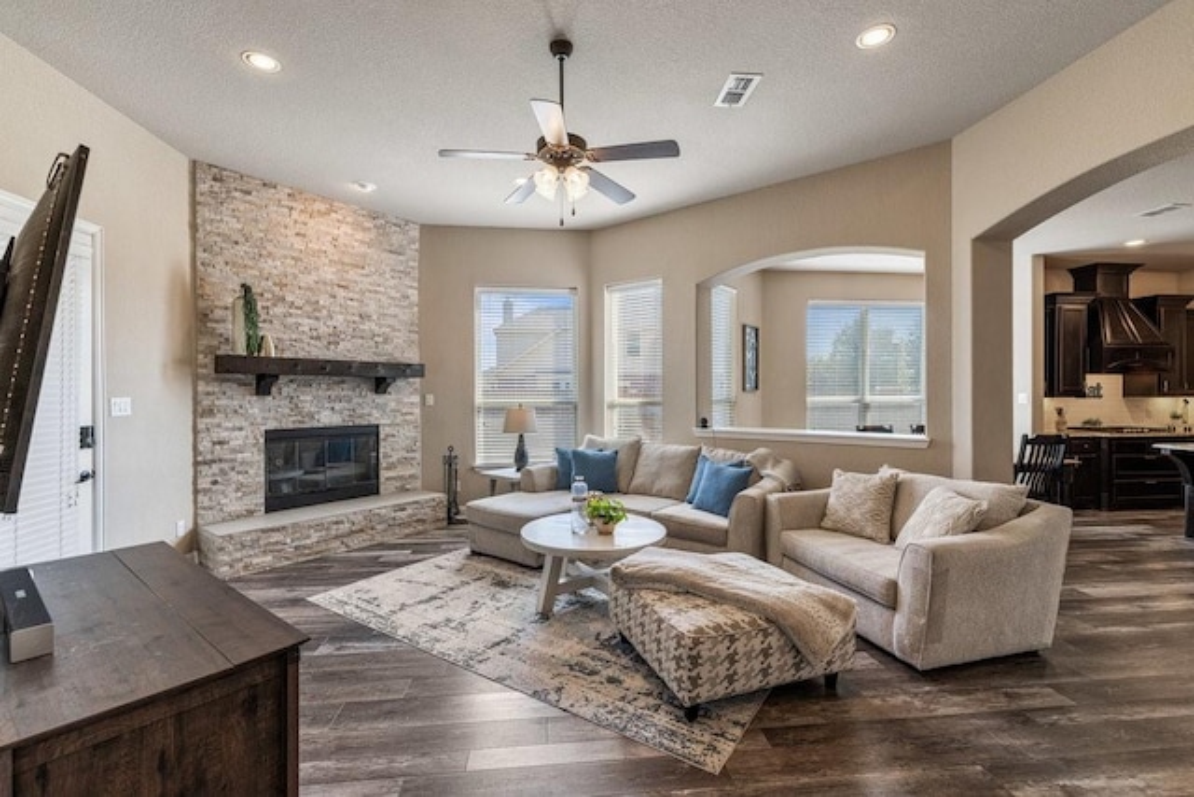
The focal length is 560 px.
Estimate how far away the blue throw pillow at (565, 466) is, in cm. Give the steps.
Endpoints: (563, 447), (565, 489)
Physical size ≈ 38.7 cm
Apparent size = √((565 - 563)² + (489 - 447)²) = 42 px
Distance from the camera = focal length × physical size / apparent size = 560 × 38.7 / 42 = 516.0 cm
